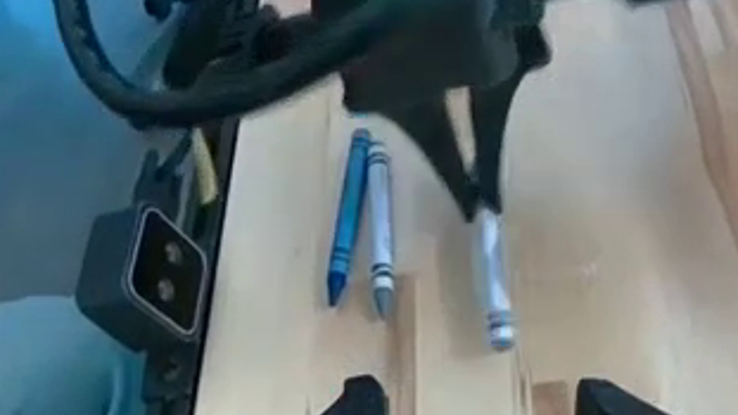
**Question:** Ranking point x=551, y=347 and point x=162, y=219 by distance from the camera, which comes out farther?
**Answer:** Point x=162, y=219

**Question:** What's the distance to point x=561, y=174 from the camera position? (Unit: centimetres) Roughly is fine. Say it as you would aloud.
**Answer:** Thirty-two centimetres

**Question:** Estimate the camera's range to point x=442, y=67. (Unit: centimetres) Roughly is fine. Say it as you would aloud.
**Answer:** Twenty-one centimetres

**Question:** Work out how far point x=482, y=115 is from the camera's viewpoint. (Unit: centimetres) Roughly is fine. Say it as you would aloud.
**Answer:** Twenty-eight centimetres

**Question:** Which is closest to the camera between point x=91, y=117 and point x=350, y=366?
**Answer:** Point x=350, y=366

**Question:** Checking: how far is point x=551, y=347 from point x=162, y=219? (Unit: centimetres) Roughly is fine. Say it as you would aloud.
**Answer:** Seventeen centimetres

